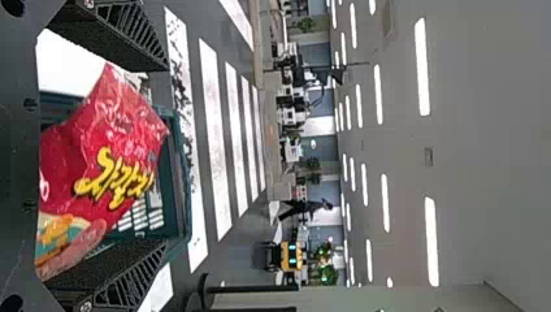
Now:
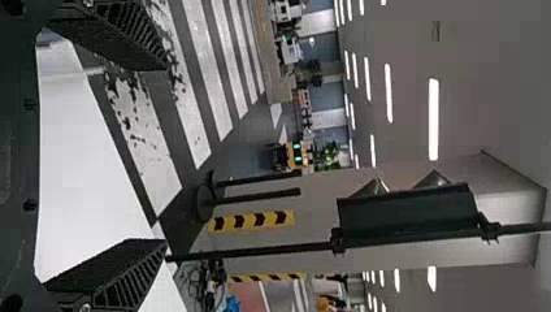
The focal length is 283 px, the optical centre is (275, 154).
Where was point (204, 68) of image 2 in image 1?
[214, 169]
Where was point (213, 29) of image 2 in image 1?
[227, 130]
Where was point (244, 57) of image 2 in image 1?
[251, 155]
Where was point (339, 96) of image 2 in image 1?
[336, 195]
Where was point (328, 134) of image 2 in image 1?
[322, 232]
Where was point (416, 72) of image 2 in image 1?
[412, 188]
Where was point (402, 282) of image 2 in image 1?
out of view
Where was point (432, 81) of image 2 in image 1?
[427, 199]
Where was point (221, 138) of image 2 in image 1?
[219, 238]
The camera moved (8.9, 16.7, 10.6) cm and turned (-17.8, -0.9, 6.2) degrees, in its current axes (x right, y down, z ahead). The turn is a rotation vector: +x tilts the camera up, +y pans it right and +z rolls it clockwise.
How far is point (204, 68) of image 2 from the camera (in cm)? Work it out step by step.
Match in image 1: (214, 169)
Lens distortion: small
Corrected for the turn = (214, 169) rotated by (17.8, 0.9, -6.2) degrees = (214, 86)
Shift in y = 86 - 68 = 18 px
Pixels from centre = 86 - 154 = -68 px
Depth = (focal length * move down - pixels from centre * move ahead) / shift = (283 * 16.7 - (-68) * 10.6) / 18 = (4726.1 - (-720.8)) / 18 = 5446.9 / 18 = 302.6 cm
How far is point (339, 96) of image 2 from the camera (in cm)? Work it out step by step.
Match in image 1: (336, 195)
Lens distortion: small
Corrected for the turn = (336, 195) rotated by (17.8, 0.9, -6.2) degrees = (340, 99)
Shift in y = 99 - 96 = 3 px, too small to triangulate
Estimated depth ~ 1431.2 cm
